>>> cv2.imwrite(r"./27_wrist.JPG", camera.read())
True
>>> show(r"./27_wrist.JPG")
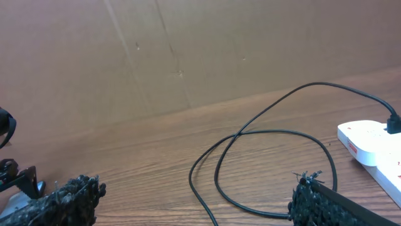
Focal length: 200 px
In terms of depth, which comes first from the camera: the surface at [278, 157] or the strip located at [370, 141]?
The strip located at [370, 141].

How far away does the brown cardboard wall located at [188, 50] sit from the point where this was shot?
Around 587 millimetres.

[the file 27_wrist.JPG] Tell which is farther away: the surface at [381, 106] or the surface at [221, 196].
The surface at [381, 106].

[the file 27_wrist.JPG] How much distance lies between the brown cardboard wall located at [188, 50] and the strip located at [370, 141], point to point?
Around 462 millimetres.

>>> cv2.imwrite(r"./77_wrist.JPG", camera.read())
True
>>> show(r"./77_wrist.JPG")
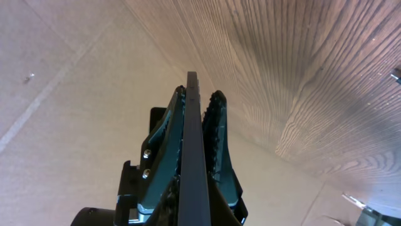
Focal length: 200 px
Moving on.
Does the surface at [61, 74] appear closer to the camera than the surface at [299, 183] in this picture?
Yes.

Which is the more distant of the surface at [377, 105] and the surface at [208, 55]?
The surface at [208, 55].

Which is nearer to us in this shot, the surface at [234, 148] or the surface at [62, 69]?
The surface at [62, 69].

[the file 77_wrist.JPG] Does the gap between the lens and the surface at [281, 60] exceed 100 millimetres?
Yes.

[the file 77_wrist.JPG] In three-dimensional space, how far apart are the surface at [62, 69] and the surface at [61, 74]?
Around 11 millimetres.

